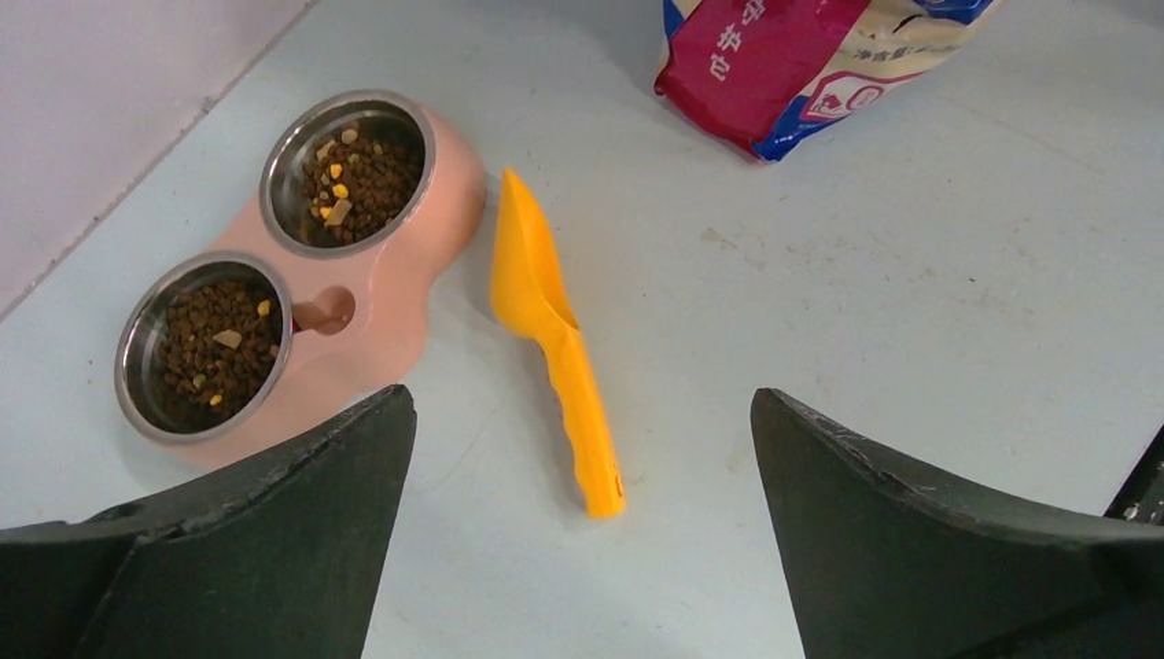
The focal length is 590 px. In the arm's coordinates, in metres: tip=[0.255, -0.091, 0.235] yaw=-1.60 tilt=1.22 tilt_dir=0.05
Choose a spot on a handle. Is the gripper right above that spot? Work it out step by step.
Handle: pixel (567, 363)
Where the gripper would land: (657, 476)
Gap right in the image ≈ -0.048 m
Gap up in the image ≈ 0.065 m
Image right, in the arm's axes = (cos(yaw), sin(yaw)) = (cos(-1.60), sin(-1.60)) = (-0.029, -1.000)
Image up, in the arm's axes = (-sin(yaw), cos(yaw)) = (1.000, -0.029)
Move = gap right * image right + gap up * image up = -0.048 * (-0.029, -1.000) + 0.065 * (1.000, -0.029) = (0.066, 0.046) m
Target = tip + move = (0.255, -0.091) + (0.066, 0.046) = (0.321, -0.045) m
Distance to move = sqrt(0.066^2 + 0.046^2) = 0.080 m
Lined up (within 0.02 m)? 0.080 >= 0.02, so no
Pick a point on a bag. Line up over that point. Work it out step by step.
Bag: pixel (777, 65)
Where the gripper would land: (657, 476)
Gap right in the image ≈ 0.087 m
Gap up in the image ≈ 0.221 m
Image right, in the arm's axes = (cos(yaw), sin(yaw)) = (cos(-1.60), sin(-1.60)) = (-0.029, -1.000)
Image up, in the arm's axes = (-sin(yaw), cos(yaw)) = (1.000, -0.029)
Move = gap right * image right + gap up * image up = 0.087 * (-0.029, -1.000) + 0.221 * (1.000, -0.029) = (0.218, -0.093) m
Target = tip + move = (0.255, -0.091) + (0.218, -0.093) = (0.473, -0.184) m
Distance to move = sqrt(0.218^2 + (-0.093)^2) = 0.237 m
Lined up before the move (within 0.02 m)? 0.237 >= 0.02, so no
